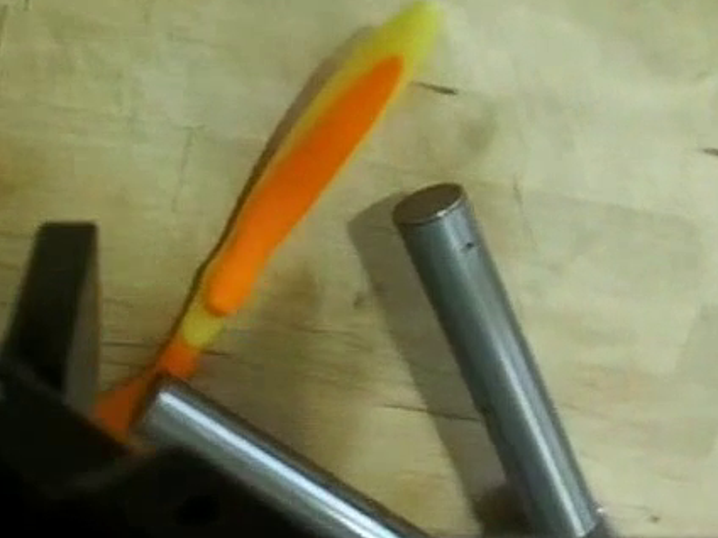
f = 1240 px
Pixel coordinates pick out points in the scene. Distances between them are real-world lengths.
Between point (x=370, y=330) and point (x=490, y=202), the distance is 5 centimeters.
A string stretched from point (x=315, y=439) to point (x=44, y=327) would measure 24 centimeters.
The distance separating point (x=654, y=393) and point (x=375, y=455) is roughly 8 centimeters.
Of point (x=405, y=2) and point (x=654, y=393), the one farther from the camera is point (x=654, y=393).
